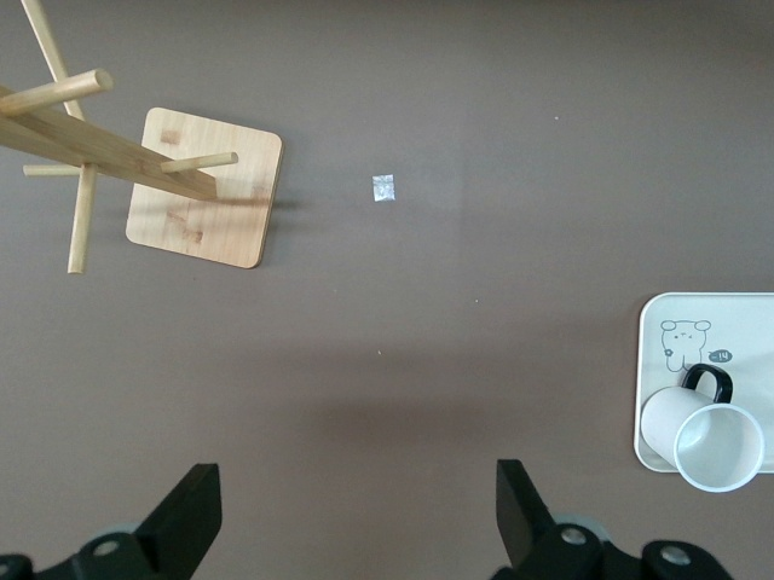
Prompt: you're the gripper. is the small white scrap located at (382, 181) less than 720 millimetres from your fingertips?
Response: Yep.

